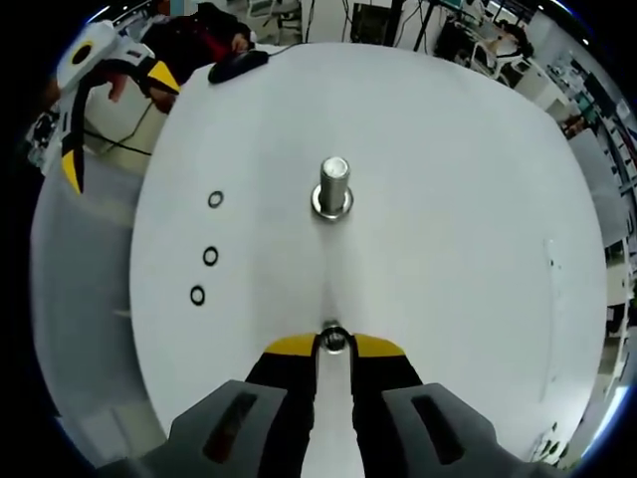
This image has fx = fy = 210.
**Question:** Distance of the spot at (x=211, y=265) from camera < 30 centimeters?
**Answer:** Yes.

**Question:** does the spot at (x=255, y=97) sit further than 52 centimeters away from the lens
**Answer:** No.

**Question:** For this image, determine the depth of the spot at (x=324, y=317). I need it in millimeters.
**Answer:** Looks like 170 millimeters.

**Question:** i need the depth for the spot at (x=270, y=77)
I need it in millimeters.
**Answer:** Looks like 244 millimeters.

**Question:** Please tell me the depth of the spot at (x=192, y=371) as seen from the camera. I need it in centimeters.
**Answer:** The depth is 15.2 centimeters.

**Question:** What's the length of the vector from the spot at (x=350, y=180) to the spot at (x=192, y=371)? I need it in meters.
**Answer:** Estimated: 0.252 meters.

